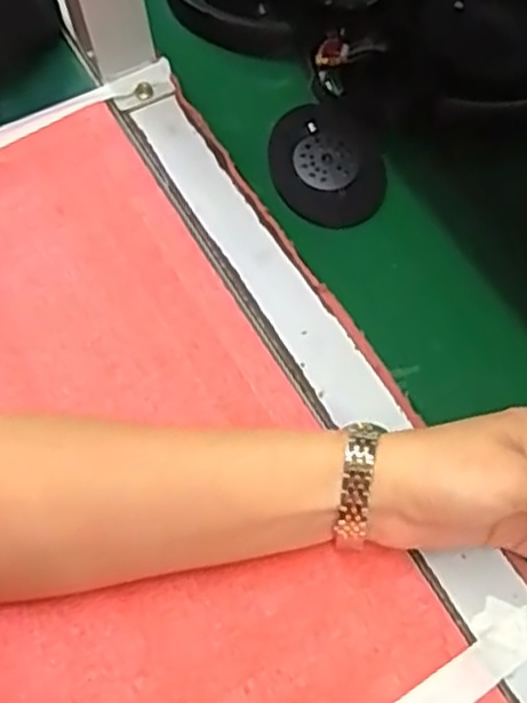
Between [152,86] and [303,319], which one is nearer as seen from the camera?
[303,319]

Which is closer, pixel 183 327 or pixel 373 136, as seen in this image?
pixel 183 327

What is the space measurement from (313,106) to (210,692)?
1.139 feet

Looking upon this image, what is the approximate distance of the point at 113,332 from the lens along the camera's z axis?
17.31 inches

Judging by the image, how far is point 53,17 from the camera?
55.9 cm

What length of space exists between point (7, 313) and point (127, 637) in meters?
0.188

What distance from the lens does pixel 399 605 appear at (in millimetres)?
358

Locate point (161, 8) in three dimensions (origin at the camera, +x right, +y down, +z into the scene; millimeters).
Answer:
(-70, -239, 564)

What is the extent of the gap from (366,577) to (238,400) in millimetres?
113

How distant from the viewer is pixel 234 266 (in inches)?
18.57

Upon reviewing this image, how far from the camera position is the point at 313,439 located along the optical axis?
0.341 metres

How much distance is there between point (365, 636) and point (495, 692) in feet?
0.205

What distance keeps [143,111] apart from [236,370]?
0.207 metres

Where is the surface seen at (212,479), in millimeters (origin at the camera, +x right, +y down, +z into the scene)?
(-21, 54, 337)

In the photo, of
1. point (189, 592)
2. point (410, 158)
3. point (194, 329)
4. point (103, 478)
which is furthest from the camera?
point (410, 158)

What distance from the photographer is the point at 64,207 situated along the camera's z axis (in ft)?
1.571

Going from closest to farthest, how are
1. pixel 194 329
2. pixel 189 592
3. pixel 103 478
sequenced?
pixel 103 478, pixel 189 592, pixel 194 329

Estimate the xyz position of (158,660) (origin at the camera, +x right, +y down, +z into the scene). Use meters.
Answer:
(-0.047, 0.138, 0.356)

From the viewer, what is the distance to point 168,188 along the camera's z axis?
0.497 m

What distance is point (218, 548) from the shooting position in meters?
0.348

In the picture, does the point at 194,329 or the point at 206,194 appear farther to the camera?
the point at 206,194

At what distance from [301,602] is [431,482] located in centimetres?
9.1

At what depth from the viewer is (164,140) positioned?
1.719 ft
